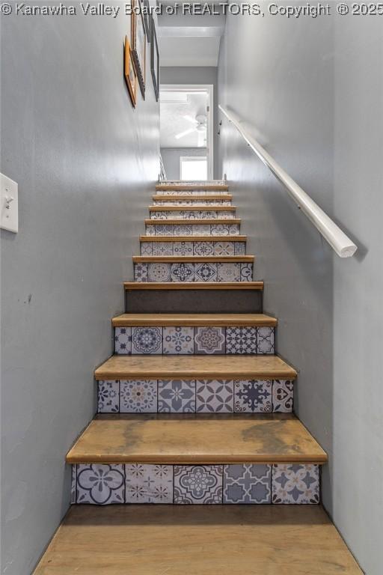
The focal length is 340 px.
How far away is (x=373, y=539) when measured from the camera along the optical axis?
0.76 metres

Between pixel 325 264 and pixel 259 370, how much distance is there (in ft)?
1.57

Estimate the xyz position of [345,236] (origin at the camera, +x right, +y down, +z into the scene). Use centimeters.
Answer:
(37, -12, 80)

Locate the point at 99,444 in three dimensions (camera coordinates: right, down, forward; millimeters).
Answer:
(-284, 486, 1048)

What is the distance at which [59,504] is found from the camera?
0.93m

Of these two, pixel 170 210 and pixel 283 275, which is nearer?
pixel 283 275

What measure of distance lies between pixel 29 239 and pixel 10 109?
0.27 m

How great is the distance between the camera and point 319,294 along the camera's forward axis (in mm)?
1084

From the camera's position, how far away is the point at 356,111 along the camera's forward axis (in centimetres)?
84

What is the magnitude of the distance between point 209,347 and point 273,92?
126 cm

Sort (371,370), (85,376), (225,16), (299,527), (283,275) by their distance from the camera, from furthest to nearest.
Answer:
(225,16) > (283,275) > (85,376) > (299,527) > (371,370)

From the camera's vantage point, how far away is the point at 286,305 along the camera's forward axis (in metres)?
1.45

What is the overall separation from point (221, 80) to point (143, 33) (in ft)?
6.84

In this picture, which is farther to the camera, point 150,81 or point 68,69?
point 150,81

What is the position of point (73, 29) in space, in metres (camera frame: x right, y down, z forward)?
(-0.37, -0.80, 1.05)

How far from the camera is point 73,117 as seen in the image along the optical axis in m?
1.06

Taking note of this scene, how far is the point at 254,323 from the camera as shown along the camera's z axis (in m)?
1.54

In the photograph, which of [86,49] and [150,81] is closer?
[86,49]

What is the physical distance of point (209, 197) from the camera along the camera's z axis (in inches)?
128

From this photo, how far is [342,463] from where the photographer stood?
908 millimetres

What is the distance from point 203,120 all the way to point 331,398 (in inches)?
277

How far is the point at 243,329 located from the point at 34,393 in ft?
3.21

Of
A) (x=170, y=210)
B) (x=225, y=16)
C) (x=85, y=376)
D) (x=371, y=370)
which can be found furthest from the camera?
(x=225, y=16)
